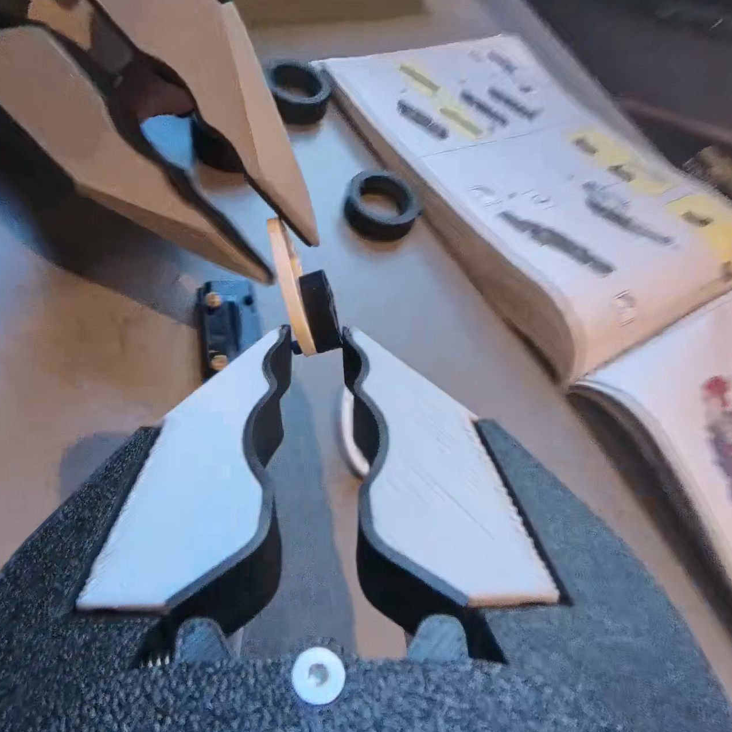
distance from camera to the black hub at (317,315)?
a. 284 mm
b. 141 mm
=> b
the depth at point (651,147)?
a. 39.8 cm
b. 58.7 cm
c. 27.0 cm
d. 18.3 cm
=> a
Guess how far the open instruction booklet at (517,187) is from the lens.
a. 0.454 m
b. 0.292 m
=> b
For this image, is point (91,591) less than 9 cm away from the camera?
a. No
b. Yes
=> b
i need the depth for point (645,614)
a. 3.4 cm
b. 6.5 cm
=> b
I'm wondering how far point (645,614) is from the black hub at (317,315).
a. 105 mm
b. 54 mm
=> a
